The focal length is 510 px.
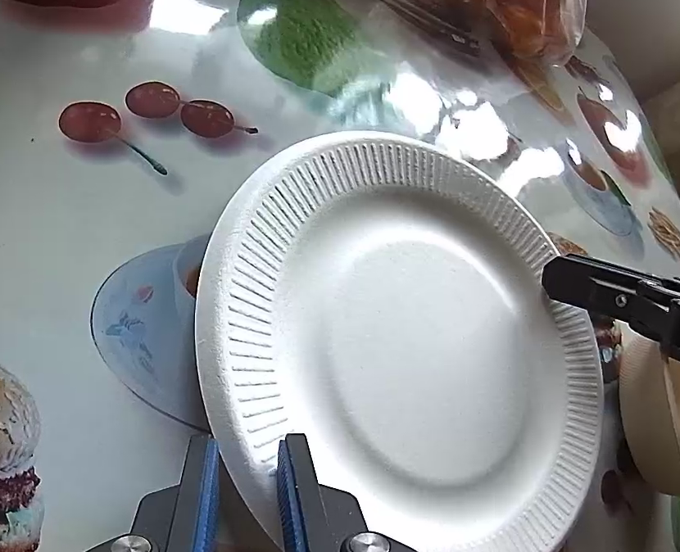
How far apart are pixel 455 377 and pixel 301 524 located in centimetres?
10.7

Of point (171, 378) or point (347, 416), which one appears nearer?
point (171, 378)

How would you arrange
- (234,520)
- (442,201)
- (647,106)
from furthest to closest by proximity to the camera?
(647,106)
(442,201)
(234,520)

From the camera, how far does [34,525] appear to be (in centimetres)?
9.6

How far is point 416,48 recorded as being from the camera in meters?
0.273

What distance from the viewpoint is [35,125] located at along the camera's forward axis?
0.444 feet

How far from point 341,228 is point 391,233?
2.3 cm

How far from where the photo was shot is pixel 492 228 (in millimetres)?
212

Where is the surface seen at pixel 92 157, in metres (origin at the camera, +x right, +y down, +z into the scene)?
(-0.076, -0.039, 0.142)

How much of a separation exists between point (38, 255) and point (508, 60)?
349mm

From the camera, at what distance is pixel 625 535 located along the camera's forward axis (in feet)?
0.724

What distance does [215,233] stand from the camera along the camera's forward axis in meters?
0.143

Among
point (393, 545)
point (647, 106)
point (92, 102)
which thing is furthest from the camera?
point (647, 106)

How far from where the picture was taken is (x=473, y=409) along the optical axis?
178mm

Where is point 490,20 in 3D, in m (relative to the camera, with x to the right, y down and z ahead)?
(0.119, -0.189, 0.330)

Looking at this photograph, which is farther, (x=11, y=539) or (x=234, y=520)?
(x=234, y=520)

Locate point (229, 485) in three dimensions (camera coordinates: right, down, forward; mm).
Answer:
(-29, 57, 127)

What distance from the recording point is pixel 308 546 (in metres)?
0.077

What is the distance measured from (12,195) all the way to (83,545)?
0.101 meters

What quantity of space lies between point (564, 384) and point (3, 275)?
0.212 metres

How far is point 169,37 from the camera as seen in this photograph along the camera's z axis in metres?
0.179

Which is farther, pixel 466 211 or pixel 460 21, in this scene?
pixel 460 21

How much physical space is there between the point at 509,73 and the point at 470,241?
0.197 metres
